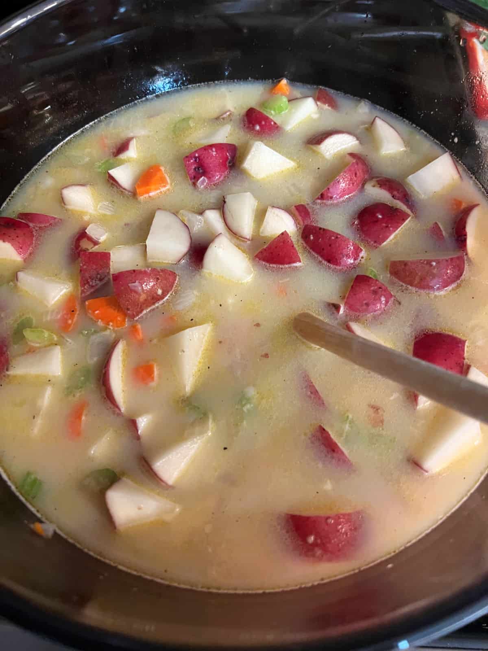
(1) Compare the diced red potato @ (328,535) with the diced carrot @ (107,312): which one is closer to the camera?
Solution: diced red potato
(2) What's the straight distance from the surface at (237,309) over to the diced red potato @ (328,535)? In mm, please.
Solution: 122
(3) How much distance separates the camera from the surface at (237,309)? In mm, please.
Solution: 420
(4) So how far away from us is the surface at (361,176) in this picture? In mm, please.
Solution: 466
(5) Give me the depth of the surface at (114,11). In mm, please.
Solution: 480
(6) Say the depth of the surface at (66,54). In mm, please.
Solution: 480
